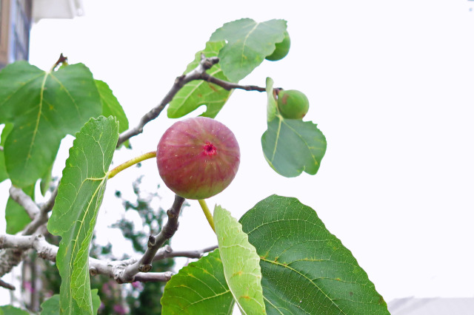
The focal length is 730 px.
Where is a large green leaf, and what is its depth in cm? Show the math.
Location: (239, 263)
Endpoints: (220, 206), (255, 313)
Apparent size = √((255 − 220)² + (313 − 206)²) = 113 px
Actual size ≈ 6.0 cm
Distance = focal length × actual size ÷ apparent size = 730 × 6.0 ÷ 113 = 38.8 cm
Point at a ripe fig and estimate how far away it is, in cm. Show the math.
Location: (198, 157)
Endpoints: (161, 176), (235, 137)
Apparent size = √((235 − 161)² + (176 − 137)²) = 84 px
Actual size ≈ 4.8 cm
Distance = focal length × actual size ÷ apparent size = 730 × 4.8 ÷ 84 = 41.7 cm
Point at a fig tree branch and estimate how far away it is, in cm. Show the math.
Location: (155, 242)
Endpoints: (128, 282), (184, 199)
Apparent size = √((184 − 128)² + (282 − 199)²) = 100 px
Actual size ≈ 6.3 cm
Distance = focal length × actual size ÷ apparent size = 730 × 6.3 ÷ 100 = 46.0 cm
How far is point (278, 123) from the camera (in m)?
0.660
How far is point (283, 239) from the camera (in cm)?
46.2
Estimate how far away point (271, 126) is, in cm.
64.7
